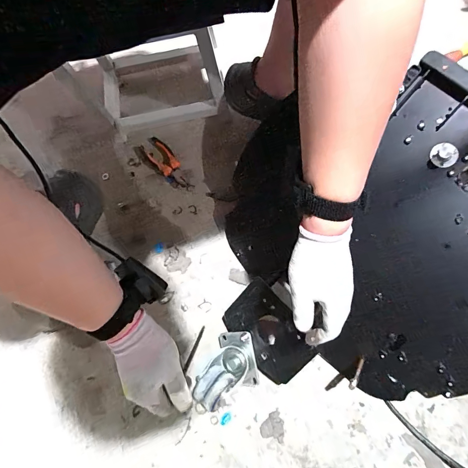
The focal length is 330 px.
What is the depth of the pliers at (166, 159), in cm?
75.8
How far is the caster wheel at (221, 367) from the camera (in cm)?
56.4
